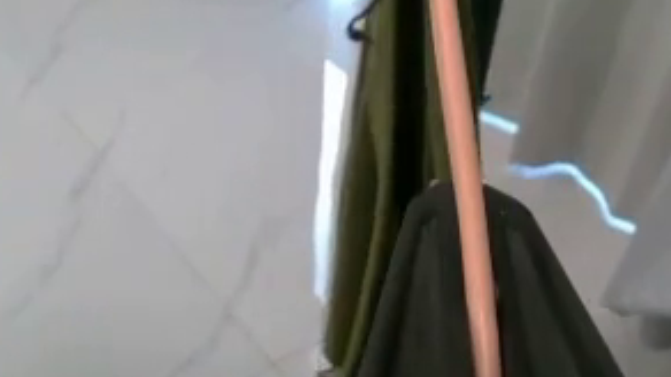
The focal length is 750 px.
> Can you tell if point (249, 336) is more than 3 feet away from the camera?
Yes
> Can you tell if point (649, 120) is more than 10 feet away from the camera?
No
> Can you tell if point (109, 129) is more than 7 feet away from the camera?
No
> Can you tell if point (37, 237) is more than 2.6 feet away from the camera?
Yes
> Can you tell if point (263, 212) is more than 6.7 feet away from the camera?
No
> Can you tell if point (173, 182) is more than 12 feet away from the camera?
No
